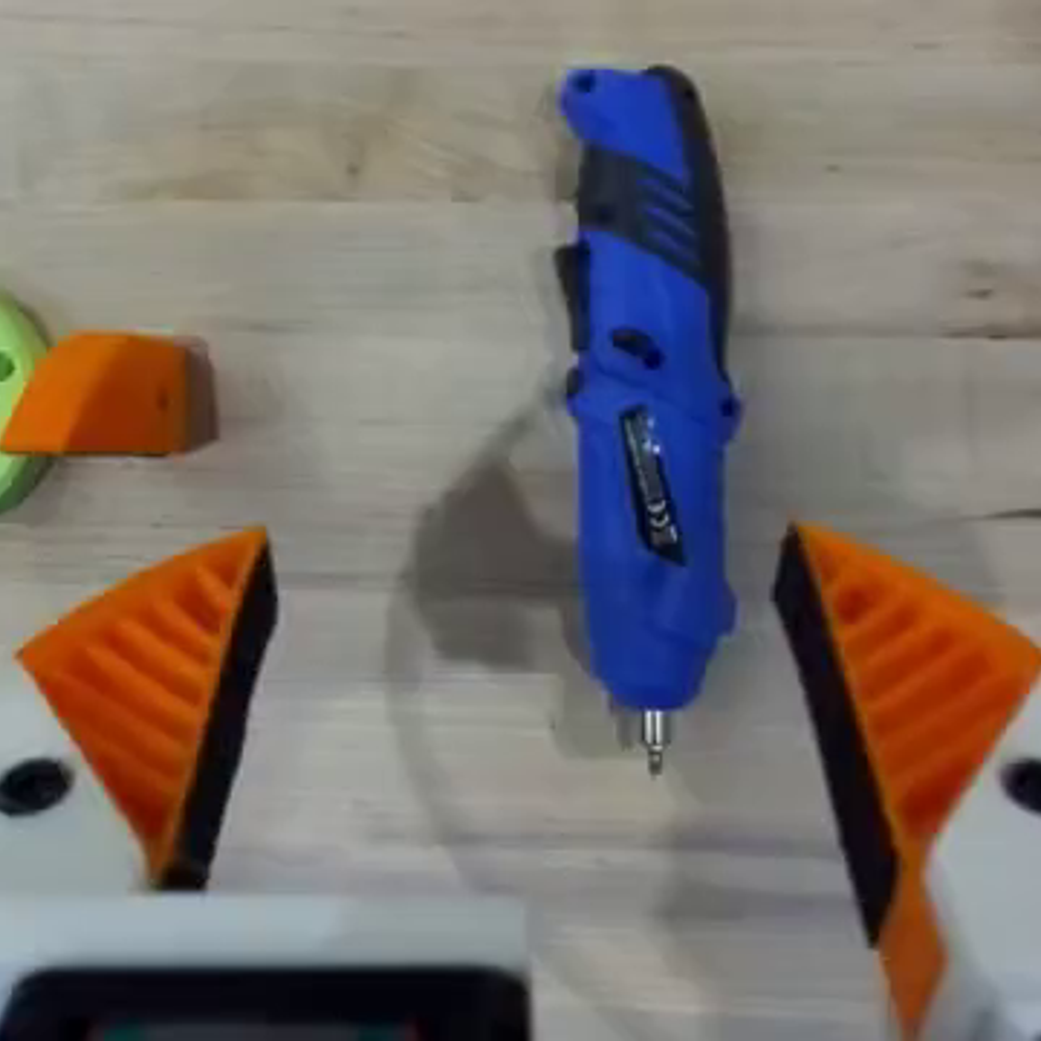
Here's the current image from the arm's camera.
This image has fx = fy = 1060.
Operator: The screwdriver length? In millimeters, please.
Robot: 199
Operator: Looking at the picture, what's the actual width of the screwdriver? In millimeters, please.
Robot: 53
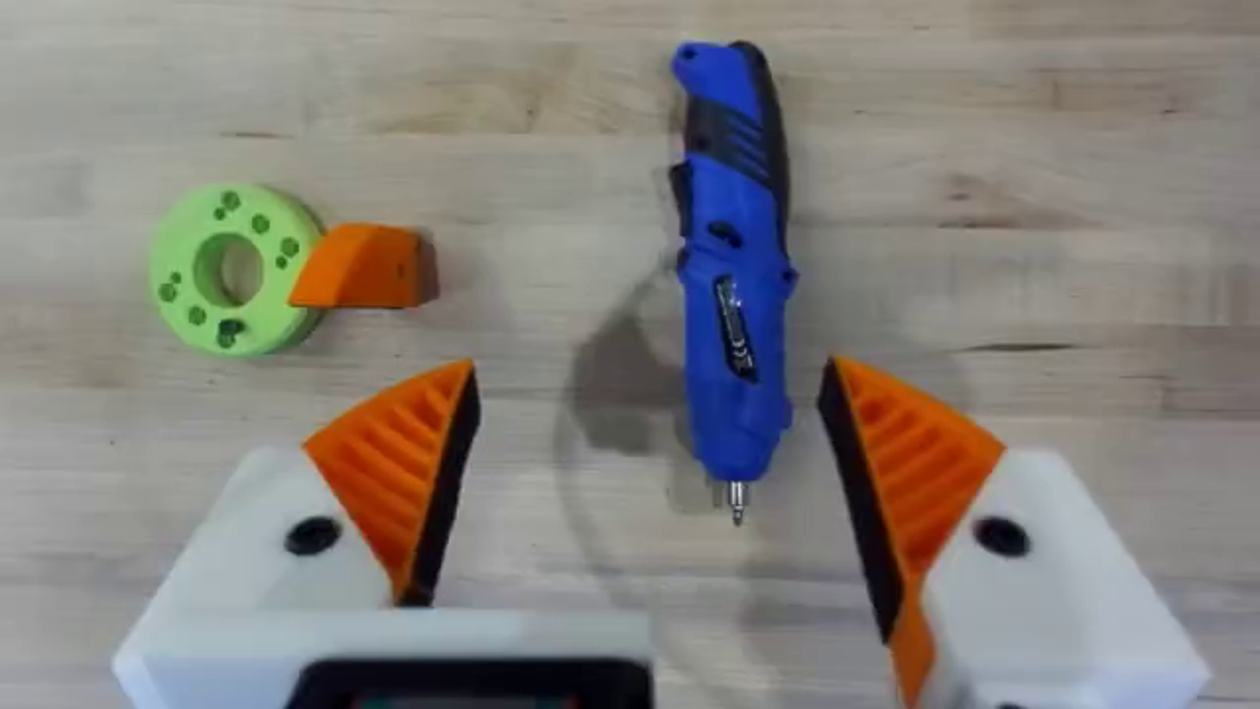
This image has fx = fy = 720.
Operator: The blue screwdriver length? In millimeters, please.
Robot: 199
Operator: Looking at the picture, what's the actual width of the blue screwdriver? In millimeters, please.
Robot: 53
